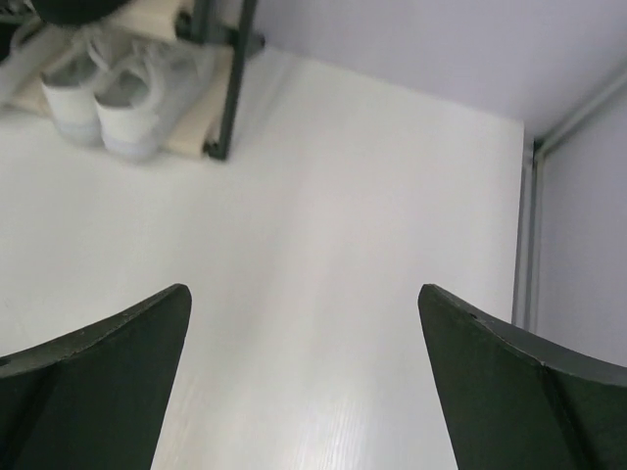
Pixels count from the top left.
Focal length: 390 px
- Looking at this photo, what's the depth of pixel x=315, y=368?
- Roughly 0.464 m.
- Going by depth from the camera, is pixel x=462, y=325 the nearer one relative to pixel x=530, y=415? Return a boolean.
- False
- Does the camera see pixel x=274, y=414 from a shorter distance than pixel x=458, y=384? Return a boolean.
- False
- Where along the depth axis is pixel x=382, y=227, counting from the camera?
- Depth: 0.542 m.
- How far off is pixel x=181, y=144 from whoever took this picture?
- Around 0.523 m.
